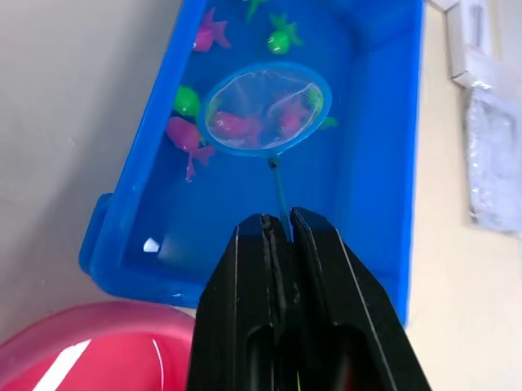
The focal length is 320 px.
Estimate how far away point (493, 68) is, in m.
0.46
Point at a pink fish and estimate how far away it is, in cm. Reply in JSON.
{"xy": [182, 132], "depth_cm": 19.5}
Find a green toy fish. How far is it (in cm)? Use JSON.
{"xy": [283, 37], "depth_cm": 24.6}
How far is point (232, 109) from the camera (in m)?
0.17
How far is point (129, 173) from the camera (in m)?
0.13
